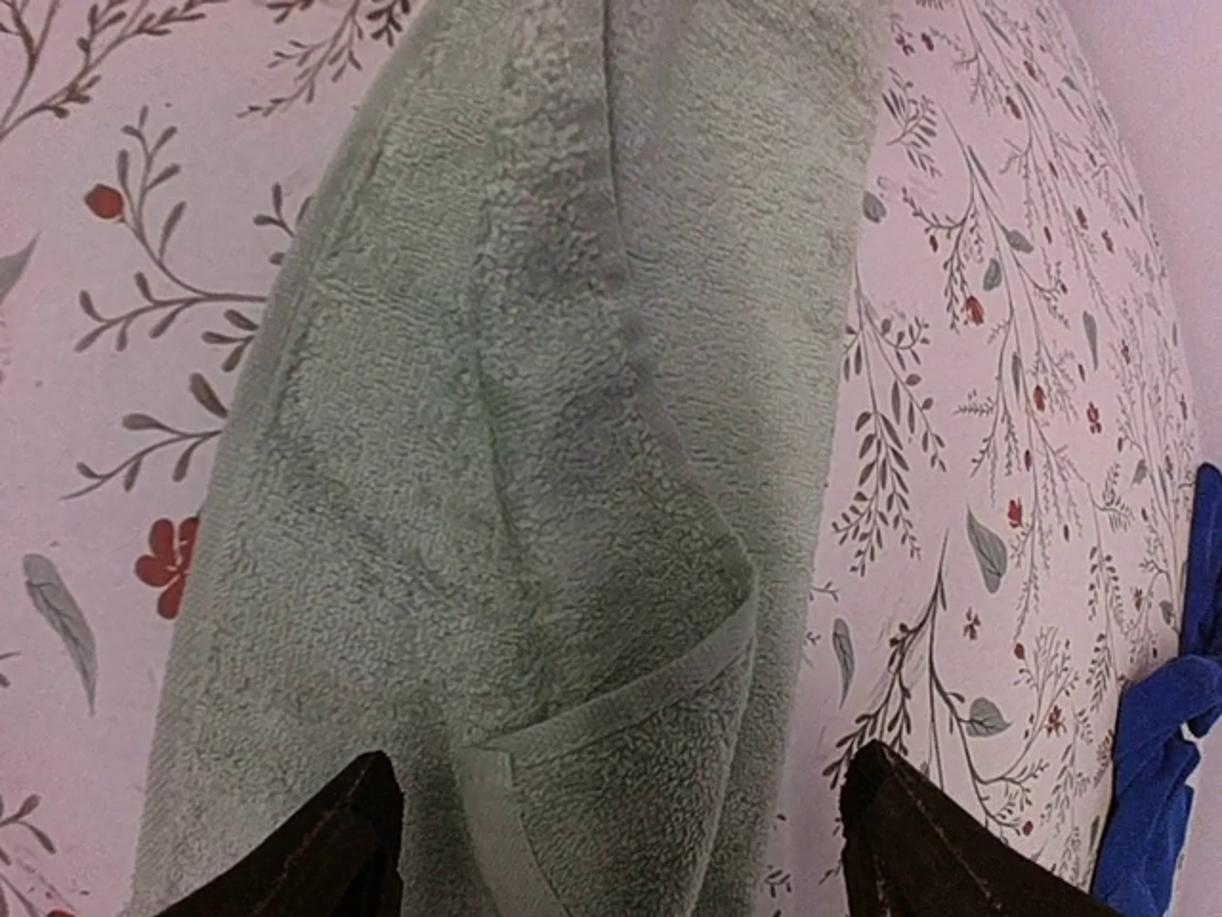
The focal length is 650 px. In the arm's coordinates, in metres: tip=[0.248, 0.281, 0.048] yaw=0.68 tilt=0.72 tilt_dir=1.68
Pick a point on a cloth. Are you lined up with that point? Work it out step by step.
Cloth: at (923, 858)
Spot straight below the gripper: (575, 754)
Gap right in the picture ≈ 0.021 m
Gap up in the picture ≈ -0.003 m
Picture right, in the arm's axes = (cos(yaw), sin(yaw)) = (cos(0.68), sin(0.68)) = (0.778, 0.629)
Picture up, in the arm's axes = (-sin(yaw), cos(yaw)) = (-0.629, 0.778)
Move = gap right · picture right + gap up · picture up = 0.021 · (0.778, 0.629) + (-0.003) · (-0.629, 0.778) = (0.018, 0.011) m
New position = tip + move = (0.248, 0.281) + (0.018, 0.011) = (0.266, 0.292) m
Distance to move = √(0.018² + 0.011²) = 0.021 m
Lined up (within 0.02 m)? 0.021 ≥ 0.02, so no
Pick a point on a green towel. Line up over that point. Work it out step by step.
Green towel: at (510, 514)
Spot straight below the gripper: (575, 754)
Gap right in the picture ≈ -0.006 m
Gap up in the picture ≈ 0.046 m
Picture right, in the arm's axes = (cos(yaw), sin(yaw)) = (cos(0.68), sin(0.68)) = (0.778, 0.629)
Picture up, in the arm's axes = (-sin(yaw), cos(yaw)) = (-0.629, 0.778)
Move = gap right · picture right + gap up · picture up = -0.006 · (0.778, 0.629) + 0.046 · (-0.629, 0.778) = (-0.034, 0.032) m
New position = tip + move = (0.248, 0.281) + (-0.034, 0.032) = (0.214, 0.313) m
Distance to move = √((-0.034)² + 0.032²) = 0.047 m
Lined up already (within 0.02 m)? 0.047 ≥ 0.02, so no
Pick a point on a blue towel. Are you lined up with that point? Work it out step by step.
Blue towel: at (1142, 768)
Spot straight below the gripper: (575, 754)
Gap right in the picture ≈ 0.298 m
Gap up in the picture ≈ -0.090 m
Picture right, in the arm's axes = (cos(yaw), sin(yaw)) = (cos(0.68), sin(0.68)) = (0.778, 0.629)
Picture up, in the arm's axes = (-sin(yaw), cos(yaw)) = (-0.629, 0.778)
Move = gap right · picture right + gap up · picture up = 0.298 · (0.778, 0.629) + (-0.090) · (-0.629, 0.778) = (0.288, 0.117) m
New position = tip + move = (0.248, 0.281) + (0.288, 0.117) = (0.536, 0.398) m
Distance to move = √(0.288² + 0.117²) = 0.311 m
Lined up (within 0.02 m)? 0.311 ≥ 0.02, so no
